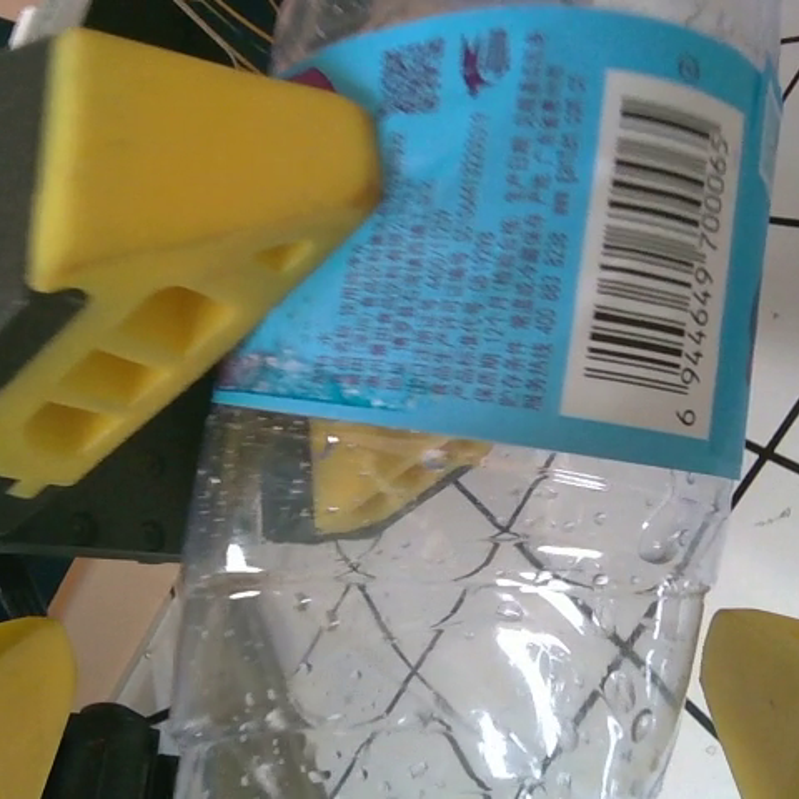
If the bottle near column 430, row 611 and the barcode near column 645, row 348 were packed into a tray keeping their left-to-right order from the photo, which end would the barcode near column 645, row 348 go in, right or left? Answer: Right
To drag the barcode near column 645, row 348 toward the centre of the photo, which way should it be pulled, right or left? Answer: Left
